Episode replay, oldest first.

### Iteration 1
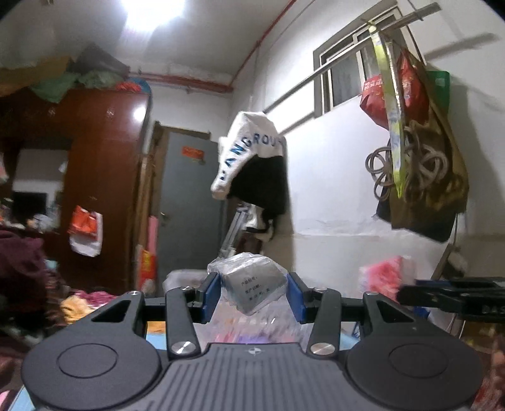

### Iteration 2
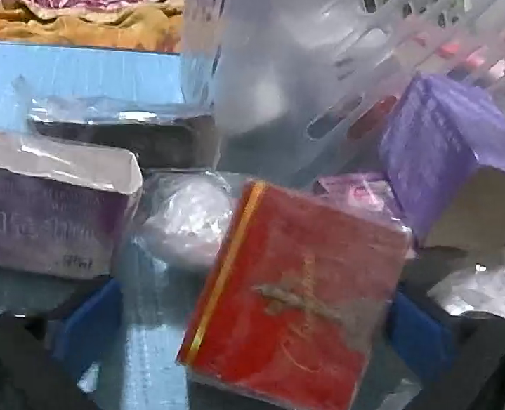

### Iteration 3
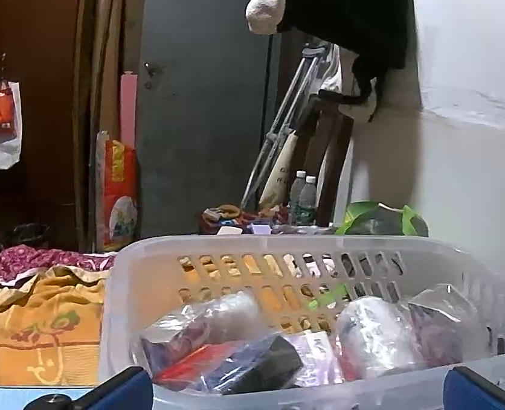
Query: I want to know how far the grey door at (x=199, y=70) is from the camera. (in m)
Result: 2.57 meters
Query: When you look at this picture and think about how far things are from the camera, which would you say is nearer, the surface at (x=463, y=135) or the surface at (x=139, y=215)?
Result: the surface at (x=463, y=135)
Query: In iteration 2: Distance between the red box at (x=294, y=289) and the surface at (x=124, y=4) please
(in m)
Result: 1.07 meters
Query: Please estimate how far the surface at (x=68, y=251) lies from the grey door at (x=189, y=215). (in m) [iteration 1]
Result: 1.50 meters
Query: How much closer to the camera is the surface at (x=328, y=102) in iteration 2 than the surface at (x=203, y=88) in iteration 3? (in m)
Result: 2.42 meters
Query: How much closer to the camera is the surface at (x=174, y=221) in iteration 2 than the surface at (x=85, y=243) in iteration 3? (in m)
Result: 2.20 meters
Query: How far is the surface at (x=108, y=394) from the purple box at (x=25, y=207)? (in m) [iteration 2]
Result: 0.06 meters
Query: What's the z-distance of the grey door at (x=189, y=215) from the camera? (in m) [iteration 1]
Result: 2.74 meters
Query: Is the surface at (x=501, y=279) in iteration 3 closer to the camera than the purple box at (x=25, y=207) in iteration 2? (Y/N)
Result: N
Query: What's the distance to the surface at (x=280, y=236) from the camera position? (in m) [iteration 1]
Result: 1.55 meters
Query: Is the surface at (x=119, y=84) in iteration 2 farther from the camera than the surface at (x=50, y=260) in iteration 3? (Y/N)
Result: N
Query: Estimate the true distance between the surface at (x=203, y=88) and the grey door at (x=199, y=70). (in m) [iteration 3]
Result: 0.11 meters
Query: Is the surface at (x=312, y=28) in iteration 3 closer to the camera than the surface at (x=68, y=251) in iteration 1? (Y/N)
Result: Y
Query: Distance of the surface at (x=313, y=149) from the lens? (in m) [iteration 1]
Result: 1.29 meters
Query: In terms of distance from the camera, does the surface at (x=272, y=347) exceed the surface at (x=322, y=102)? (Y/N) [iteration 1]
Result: N
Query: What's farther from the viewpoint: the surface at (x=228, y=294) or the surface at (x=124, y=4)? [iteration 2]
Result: the surface at (x=124, y=4)
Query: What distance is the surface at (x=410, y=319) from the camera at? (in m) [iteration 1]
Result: 0.07 meters
